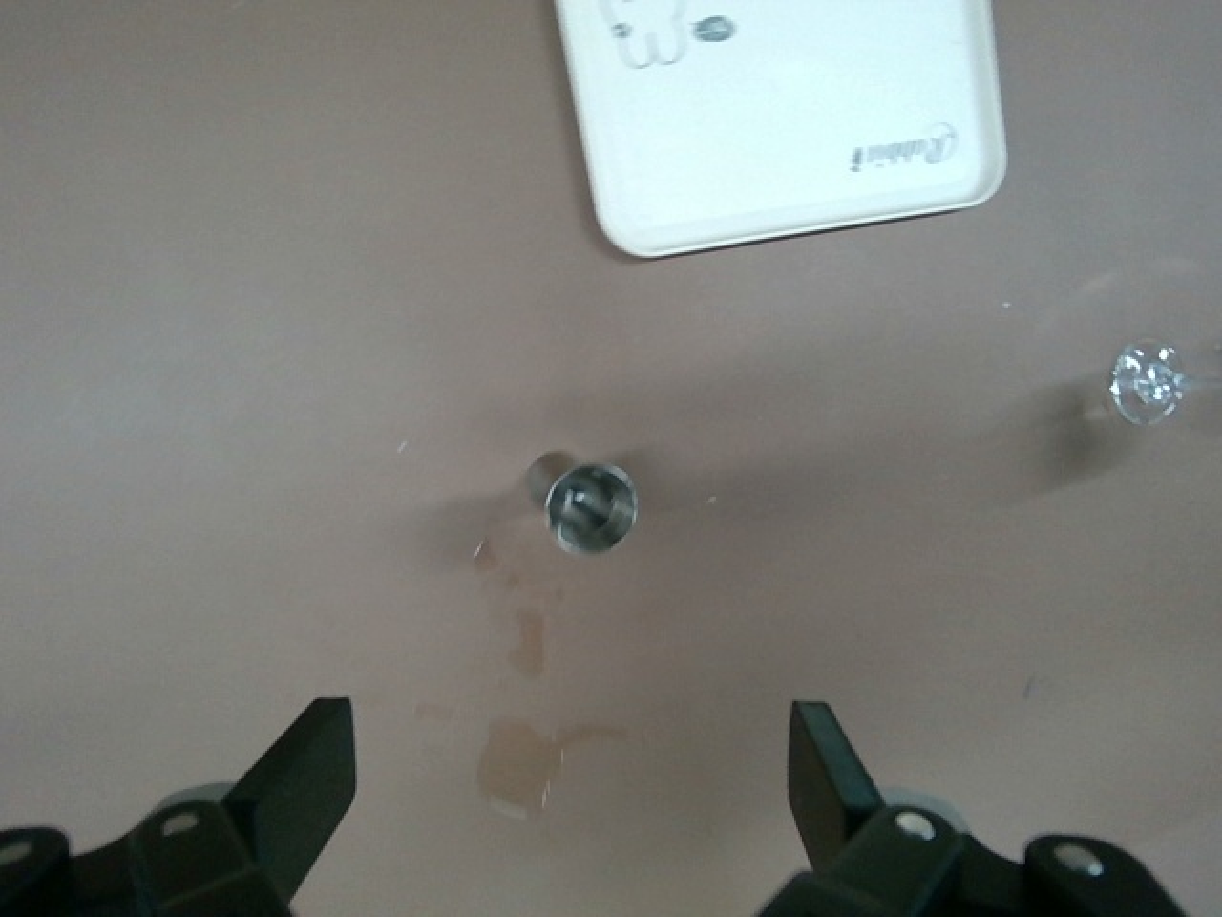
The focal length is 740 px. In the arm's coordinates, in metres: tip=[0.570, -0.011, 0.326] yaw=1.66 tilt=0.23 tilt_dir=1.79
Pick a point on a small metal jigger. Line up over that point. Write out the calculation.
Small metal jigger: at (592, 507)
Where the gripper would land: (490, 534)
Offset right in the picture ≈ 0.049 m
Offset up in the picture ≈ 0.028 m
Picture right, in the arm's axes = (cos(yaw), sin(yaw)) = (cos(1.66), sin(1.66)) = (-0.089, 0.996)
Picture up, in the arm's axes = (-sin(yaw), cos(yaw)) = (-0.996, -0.089)
Move = offset right × picture right + offset up × picture up = 0.049 × (-0.089, 0.996) + 0.028 × (-0.996, -0.089) = (-0.032, 0.046) m
Goal = tip + move = (0.570, -0.011) + (-0.032, 0.046) = (0.538, 0.035) m
Length of the move = √((-0.032)² + 0.046²) = 0.056 m
Lined up already (within 0.02 m)? 0.056 ≥ 0.02, so no
